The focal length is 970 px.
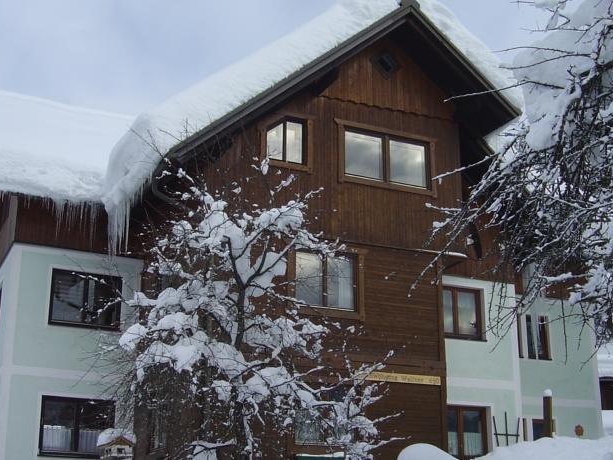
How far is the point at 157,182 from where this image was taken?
15.0 meters

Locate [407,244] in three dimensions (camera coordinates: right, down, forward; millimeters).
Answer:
(1704, 245, 16347)

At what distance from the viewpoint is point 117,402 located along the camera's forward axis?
1334 centimetres

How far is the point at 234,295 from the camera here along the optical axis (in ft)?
42.1

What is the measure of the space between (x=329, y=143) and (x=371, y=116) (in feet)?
3.49

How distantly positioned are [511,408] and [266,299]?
6146mm

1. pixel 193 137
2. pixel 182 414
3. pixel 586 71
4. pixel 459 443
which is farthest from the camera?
pixel 459 443

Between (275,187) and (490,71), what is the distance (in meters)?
4.70

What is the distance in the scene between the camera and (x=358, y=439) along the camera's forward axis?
14.5 metres

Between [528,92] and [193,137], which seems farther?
[193,137]

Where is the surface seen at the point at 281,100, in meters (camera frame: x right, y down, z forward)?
(-0.40, -2.10, 15.69)

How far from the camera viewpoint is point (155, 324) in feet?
39.1

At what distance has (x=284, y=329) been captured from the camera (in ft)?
40.2

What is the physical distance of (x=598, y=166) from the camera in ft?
23.1

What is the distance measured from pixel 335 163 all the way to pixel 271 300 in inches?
128

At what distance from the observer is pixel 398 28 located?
1725 cm

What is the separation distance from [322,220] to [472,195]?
860 cm

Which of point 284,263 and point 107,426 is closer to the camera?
point 284,263

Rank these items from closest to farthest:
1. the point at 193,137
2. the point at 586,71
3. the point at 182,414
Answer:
the point at 586,71 → the point at 182,414 → the point at 193,137

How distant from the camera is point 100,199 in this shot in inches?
647

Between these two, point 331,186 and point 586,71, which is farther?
point 331,186

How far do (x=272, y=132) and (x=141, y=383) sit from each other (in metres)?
5.78

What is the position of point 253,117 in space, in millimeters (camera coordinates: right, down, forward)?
(-840, -1783, 15374)
